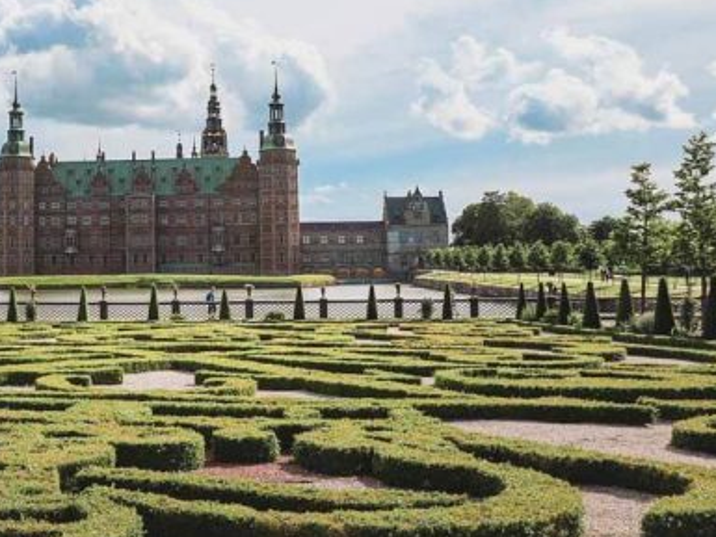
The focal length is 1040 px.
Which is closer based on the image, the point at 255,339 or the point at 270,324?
the point at 255,339

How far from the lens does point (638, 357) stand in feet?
84.3

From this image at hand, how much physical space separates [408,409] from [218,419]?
2.57 meters

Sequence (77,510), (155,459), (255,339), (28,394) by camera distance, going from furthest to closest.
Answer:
(255,339) > (28,394) > (155,459) > (77,510)

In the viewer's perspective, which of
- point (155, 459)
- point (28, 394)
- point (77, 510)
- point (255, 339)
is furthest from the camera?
point (255, 339)

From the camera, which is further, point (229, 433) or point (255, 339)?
point (255, 339)

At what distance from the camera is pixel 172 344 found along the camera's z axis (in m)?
23.4

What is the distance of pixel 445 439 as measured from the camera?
40.2ft

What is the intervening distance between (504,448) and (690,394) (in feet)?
20.2

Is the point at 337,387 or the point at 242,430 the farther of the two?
the point at 337,387

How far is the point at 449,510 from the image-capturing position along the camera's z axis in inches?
352

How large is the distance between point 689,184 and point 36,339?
88.8 ft

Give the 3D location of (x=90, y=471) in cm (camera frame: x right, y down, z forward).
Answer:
(-250, 188, 954)

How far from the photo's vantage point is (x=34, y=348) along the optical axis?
2155cm

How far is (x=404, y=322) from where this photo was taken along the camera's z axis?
33516mm

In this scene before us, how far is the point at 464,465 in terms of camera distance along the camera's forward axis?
1058cm

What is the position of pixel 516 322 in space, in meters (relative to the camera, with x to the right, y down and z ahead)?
(4.86, 1.65, 34.69)

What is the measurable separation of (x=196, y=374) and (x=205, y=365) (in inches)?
44.9

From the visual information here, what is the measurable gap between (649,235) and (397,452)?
34056mm

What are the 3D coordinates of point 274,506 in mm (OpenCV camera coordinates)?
(-753, 2021, 9071)

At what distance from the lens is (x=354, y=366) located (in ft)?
64.0

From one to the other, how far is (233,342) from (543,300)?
52.0 ft

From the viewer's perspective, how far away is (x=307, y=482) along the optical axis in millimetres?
10590
